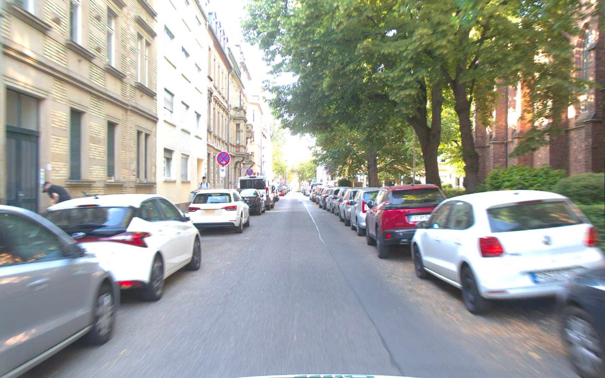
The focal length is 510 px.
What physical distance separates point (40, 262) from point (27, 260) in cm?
22

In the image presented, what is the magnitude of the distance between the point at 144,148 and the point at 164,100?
3949mm

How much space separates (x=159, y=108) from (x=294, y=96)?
7986 millimetres

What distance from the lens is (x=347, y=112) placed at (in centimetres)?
2852

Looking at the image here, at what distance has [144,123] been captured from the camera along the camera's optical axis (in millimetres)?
20551

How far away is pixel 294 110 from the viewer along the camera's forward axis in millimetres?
29352

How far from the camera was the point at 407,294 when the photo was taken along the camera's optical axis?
24.4 ft

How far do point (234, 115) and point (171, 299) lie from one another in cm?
4538

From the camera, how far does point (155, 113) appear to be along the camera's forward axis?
21.9 metres

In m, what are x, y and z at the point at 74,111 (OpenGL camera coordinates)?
(-6.70, 2.06, -14.64)

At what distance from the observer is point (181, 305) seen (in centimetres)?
678

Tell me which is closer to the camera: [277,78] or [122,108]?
[122,108]

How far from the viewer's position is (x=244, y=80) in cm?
6133

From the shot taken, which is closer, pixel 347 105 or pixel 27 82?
pixel 27 82

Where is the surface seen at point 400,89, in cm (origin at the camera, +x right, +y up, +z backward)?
(306, 305, -1684)

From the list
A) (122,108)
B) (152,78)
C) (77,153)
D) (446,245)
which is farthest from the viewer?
(152,78)

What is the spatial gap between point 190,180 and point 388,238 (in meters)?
20.5

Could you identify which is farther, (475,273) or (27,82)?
(27,82)

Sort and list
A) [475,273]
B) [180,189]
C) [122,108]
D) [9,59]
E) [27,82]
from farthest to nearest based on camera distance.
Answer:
[180,189] → [122,108] → [27,82] → [9,59] → [475,273]

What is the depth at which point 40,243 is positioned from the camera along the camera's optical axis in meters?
4.11

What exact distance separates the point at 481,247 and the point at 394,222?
15.1 ft

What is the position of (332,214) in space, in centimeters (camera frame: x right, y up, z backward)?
(141, -154, -2854)

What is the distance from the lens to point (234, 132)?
51.4m
